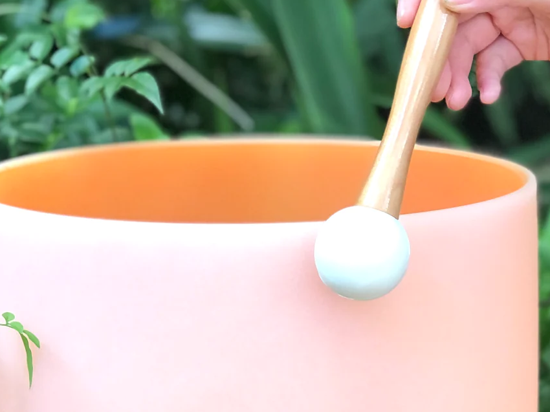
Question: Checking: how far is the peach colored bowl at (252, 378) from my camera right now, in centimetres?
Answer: 56.6 centimetres

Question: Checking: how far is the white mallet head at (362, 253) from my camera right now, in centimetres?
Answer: 53.0 centimetres

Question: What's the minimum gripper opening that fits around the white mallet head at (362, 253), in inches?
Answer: 1.4 inches

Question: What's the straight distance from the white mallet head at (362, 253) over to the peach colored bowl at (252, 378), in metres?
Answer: 0.074 metres

